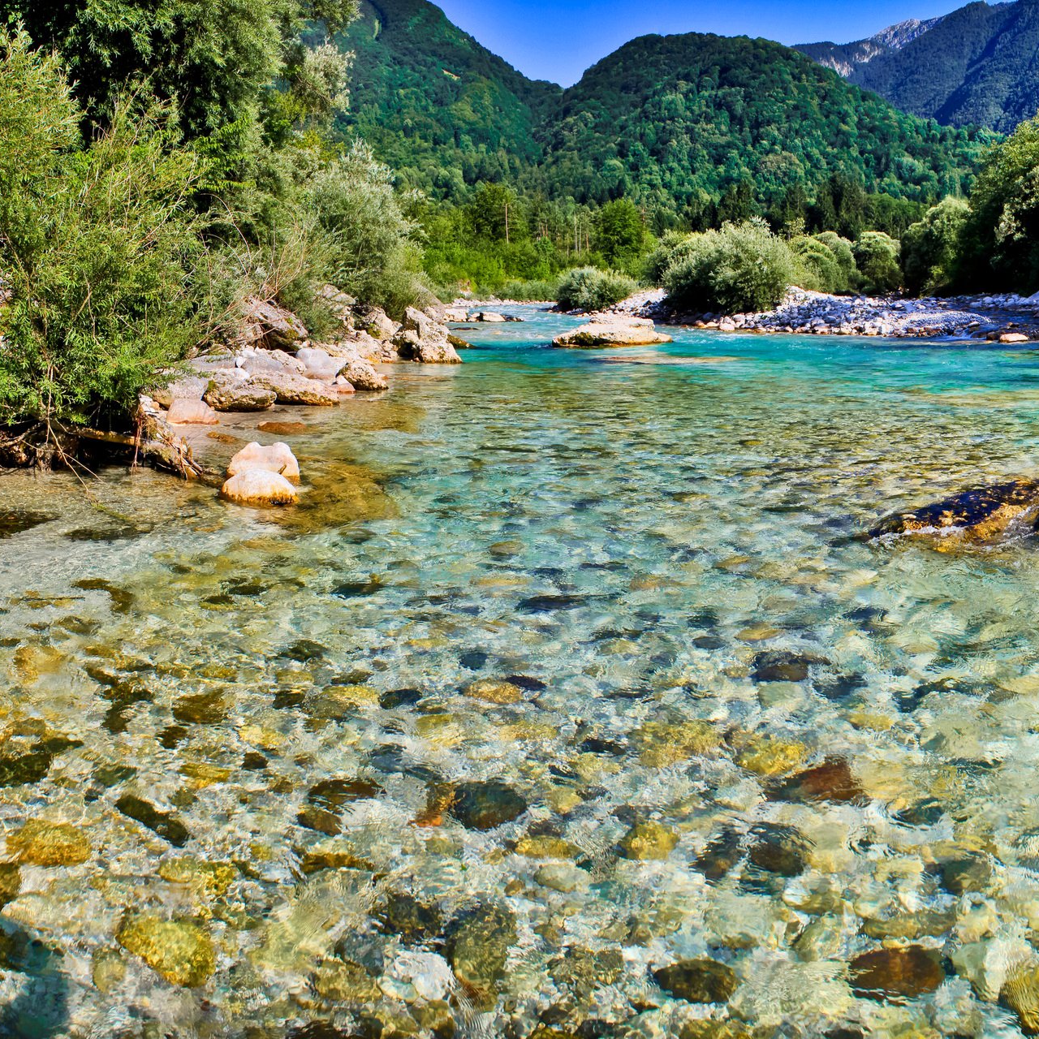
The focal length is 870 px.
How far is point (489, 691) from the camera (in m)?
3.98
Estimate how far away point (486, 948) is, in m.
2.47
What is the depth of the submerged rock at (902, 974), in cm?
237.5
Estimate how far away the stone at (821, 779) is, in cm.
322.7
